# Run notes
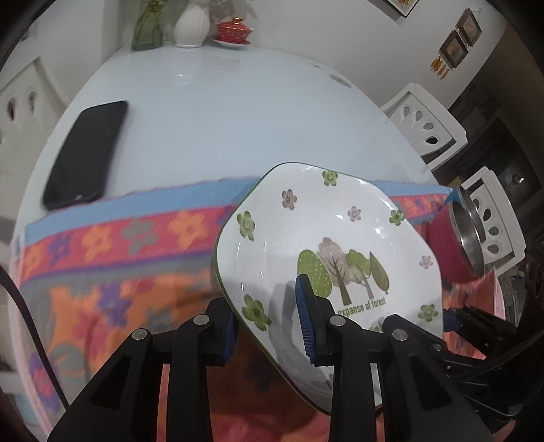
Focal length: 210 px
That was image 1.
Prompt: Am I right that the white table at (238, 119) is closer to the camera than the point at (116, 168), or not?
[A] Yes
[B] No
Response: B

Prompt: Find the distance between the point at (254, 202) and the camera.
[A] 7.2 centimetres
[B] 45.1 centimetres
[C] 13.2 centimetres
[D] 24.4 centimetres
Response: C

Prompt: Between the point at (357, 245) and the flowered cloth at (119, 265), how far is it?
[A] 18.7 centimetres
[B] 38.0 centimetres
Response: A

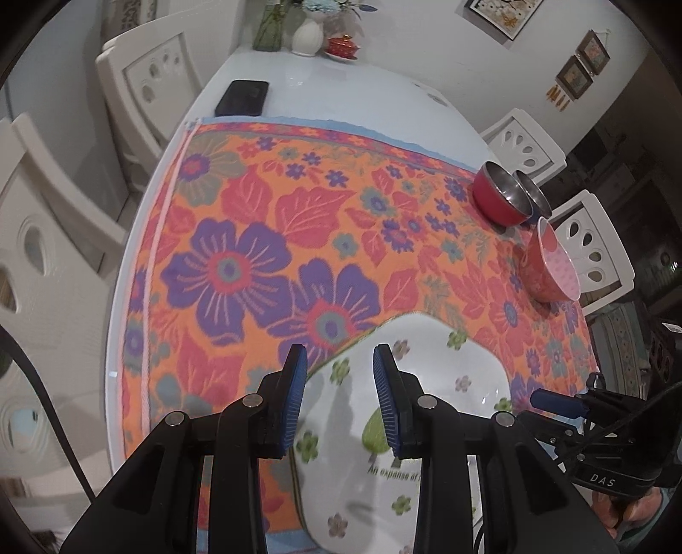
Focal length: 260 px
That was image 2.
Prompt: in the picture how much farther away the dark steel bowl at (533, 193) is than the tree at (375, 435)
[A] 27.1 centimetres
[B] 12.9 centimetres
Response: A

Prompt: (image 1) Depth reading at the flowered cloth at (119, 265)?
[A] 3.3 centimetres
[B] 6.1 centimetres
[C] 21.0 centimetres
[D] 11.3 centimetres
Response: D

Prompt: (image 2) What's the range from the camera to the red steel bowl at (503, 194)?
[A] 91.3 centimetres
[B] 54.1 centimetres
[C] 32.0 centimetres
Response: C

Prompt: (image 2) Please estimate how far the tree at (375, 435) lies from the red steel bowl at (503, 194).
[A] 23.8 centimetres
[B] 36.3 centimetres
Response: B

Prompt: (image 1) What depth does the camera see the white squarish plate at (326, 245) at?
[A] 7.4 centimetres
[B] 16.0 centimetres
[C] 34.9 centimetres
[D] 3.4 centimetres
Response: B

